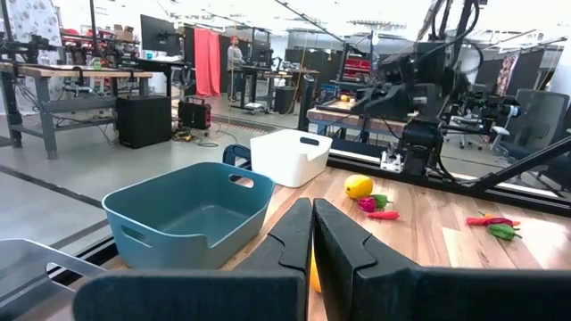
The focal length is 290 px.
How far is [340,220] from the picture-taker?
0.084m

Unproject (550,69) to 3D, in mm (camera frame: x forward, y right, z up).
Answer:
(3644, 3355, 1194)

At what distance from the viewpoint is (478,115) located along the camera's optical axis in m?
1.734

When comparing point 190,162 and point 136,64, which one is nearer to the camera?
point 190,162

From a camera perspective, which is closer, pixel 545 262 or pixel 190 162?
pixel 545 262

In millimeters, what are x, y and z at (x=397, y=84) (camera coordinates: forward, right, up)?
(570, 218, 156)

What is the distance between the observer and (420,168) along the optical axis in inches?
27.83

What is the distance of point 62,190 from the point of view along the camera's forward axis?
7.524ft

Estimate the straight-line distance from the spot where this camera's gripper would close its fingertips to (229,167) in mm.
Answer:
380

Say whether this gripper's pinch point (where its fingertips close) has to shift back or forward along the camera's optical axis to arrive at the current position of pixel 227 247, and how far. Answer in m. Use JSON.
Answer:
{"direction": "forward", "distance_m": 0.237}

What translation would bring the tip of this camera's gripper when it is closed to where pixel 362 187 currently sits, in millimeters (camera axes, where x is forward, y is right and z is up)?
(470, 141, -31)

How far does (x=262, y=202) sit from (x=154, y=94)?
12.758 ft

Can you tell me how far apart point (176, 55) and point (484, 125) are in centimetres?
348.0

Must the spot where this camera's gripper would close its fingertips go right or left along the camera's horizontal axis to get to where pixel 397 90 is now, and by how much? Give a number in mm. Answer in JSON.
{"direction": "right", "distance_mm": 189}

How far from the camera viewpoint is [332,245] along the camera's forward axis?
75 mm

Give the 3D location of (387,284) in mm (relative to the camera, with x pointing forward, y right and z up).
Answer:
(48, 17, -20)

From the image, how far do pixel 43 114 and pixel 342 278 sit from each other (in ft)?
12.374

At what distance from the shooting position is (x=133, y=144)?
340.0 centimetres

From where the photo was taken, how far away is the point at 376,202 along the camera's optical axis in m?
0.570

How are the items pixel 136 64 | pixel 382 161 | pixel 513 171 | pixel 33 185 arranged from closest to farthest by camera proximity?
pixel 513 171 → pixel 382 161 → pixel 33 185 → pixel 136 64

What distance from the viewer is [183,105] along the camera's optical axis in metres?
4.309

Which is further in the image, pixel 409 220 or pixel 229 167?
pixel 409 220

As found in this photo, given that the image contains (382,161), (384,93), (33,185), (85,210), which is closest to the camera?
(384,93)

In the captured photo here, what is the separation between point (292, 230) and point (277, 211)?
1.444 ft

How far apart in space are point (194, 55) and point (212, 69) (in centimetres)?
39.1

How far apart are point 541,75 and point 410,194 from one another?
4468 mm

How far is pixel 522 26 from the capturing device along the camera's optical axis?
3.641 m
